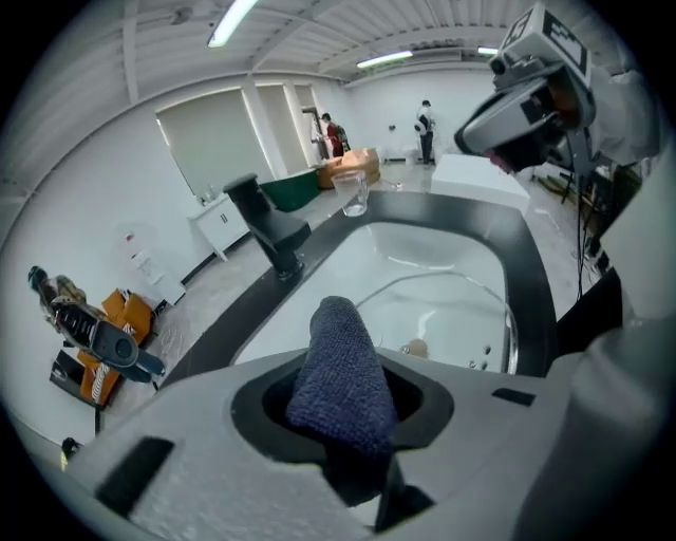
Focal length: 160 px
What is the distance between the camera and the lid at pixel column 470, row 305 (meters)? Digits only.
0.244
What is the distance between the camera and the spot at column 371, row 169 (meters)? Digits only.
2.727
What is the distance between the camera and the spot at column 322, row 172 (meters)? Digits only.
2.872
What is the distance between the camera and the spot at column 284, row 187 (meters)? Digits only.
2.382
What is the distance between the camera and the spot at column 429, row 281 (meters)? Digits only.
0.322
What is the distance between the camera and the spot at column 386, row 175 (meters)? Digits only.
3.065
